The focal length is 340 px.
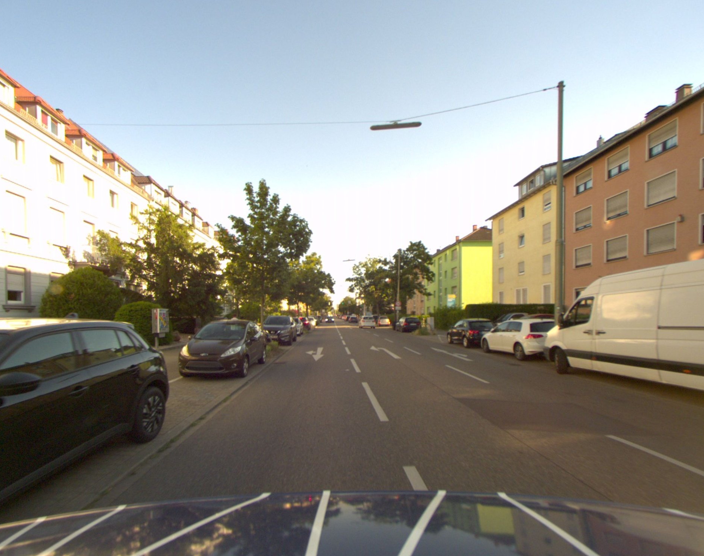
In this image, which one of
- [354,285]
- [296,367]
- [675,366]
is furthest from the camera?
[354,285]

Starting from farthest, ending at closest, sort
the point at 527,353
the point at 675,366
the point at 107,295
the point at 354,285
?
the point at 354,285 > the point at 107,295 > the point at 527,353 > the point at 675,366

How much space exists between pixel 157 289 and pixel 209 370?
13.4 meters

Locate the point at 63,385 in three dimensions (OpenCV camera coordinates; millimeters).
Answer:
(-2589, 952, 2762)

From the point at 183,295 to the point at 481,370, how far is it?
16777 mm

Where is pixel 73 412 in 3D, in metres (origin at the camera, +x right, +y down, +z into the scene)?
(-2.47, 1.18, 2.70)

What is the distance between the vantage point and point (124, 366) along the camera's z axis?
366 cm

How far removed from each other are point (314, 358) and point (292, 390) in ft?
18.7

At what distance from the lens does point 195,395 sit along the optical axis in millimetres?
6843

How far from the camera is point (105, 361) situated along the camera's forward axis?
11.4 feet

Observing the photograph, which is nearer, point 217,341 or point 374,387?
point 374,387

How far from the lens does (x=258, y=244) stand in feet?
39.7

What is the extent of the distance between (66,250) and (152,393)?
63.2 ft

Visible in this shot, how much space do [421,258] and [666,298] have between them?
30902 mm

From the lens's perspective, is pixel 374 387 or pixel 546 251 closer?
pixel 374 387

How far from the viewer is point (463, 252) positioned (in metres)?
49.7

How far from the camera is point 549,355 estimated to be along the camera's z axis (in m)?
10.0

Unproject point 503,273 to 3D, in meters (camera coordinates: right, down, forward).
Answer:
(16.13, -0.28, 38.38)

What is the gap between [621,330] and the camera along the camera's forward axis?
7.66m

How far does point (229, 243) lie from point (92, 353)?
994 cm

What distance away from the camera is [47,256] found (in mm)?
16592

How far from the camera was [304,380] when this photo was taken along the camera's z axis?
8651 millimetres
